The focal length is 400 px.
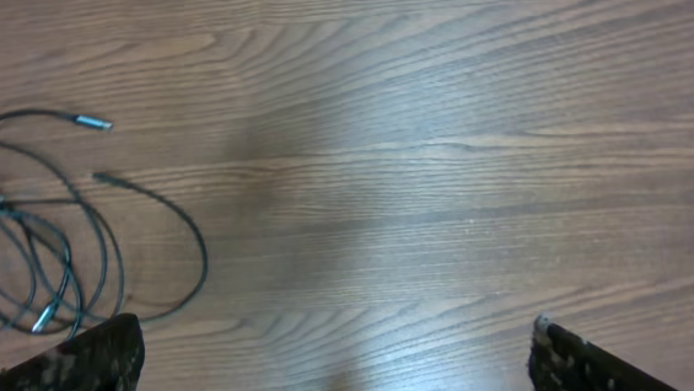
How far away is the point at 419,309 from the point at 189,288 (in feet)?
0.779

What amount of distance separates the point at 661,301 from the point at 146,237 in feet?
1.749

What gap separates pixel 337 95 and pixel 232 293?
0.740 feet

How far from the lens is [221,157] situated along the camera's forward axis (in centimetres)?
39.2

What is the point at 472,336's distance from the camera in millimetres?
415

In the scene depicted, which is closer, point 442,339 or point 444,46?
point 444,46

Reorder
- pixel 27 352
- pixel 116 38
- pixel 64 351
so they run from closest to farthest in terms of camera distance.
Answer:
1. pixel 64 351
2. pixel 116 38
3. pixel 27 352

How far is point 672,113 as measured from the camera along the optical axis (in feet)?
1.278

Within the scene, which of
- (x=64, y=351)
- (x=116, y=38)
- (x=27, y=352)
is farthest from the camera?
(x=27, y=352)

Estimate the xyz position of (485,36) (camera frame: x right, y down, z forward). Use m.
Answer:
(0.132, -0.151, 0.380)

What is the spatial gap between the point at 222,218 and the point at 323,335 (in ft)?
0.521

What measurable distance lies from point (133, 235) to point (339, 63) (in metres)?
0.268

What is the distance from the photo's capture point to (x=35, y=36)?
378 millimetres

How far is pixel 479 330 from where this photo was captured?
1.360 feet

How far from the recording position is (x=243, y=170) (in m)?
0.393

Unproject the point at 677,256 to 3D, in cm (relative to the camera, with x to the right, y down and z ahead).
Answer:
(33.7, 6.2, 40.6)

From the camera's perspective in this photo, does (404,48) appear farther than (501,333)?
No

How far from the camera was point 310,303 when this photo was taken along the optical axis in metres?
0.410

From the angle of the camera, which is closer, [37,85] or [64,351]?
[64,351]

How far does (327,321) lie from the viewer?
0.412m

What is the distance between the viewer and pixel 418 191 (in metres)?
0.397

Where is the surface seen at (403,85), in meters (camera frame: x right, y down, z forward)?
(0.054, -0.106, 0.385)

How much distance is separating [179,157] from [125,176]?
0.058 metres
